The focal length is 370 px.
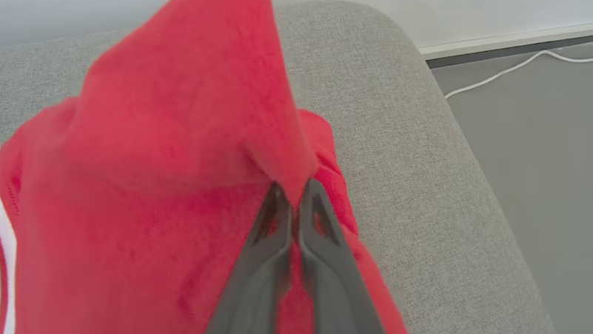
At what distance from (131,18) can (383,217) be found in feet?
1.20

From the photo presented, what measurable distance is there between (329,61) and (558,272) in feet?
1.75

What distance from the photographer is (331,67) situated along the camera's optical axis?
326 millimetres

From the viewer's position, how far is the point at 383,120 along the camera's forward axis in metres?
0.31

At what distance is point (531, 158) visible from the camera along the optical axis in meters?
0.64

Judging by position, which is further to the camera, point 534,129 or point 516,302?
point 534,129

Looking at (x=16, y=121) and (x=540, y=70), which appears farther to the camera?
(x=540, y=70)

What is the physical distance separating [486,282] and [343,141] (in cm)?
14.9

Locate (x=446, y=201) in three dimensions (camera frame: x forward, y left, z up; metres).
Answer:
(0.288, -0.119, -0.028)

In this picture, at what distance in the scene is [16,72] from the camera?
0.915 feet

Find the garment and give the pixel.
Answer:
(144, 197)

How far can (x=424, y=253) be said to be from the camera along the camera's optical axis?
0.27 m

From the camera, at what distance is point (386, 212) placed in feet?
0.90

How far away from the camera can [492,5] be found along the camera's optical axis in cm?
54.5

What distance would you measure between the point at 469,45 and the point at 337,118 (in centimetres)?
46.6

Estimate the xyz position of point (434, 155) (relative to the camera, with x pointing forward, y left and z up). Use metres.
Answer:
(0.305, -0.117, 0.010)

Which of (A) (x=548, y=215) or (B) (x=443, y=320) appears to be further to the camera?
(A) (x=548, y=215)

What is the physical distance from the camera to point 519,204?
609 mm
